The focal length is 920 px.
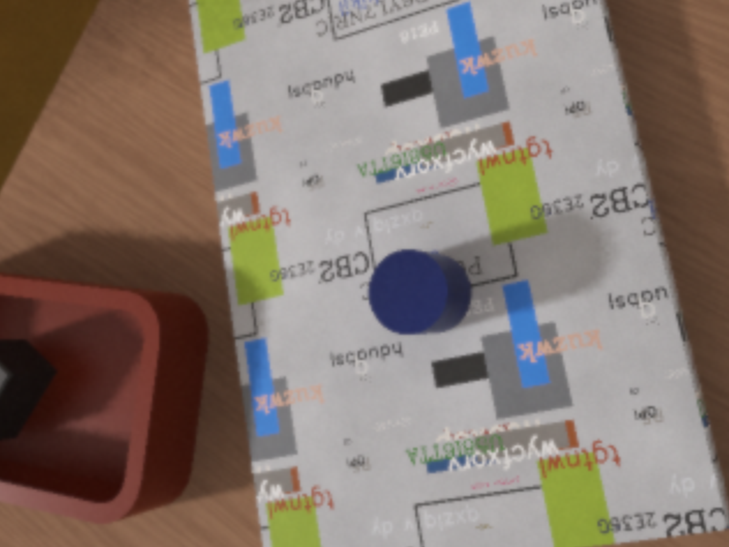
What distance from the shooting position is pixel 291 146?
36.0 centimetres

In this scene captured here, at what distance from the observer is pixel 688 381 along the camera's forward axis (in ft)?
0.967

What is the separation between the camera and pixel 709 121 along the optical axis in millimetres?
307

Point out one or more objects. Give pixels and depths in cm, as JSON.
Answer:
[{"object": "tray", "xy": [72, 409], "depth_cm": 40.9}, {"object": "book", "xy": [478, 160], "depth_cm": 32.7}, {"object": "cylinder", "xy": [418, 291], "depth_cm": 30.7}]

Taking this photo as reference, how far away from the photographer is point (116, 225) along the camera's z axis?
0.409 metres

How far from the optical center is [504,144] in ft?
1.062
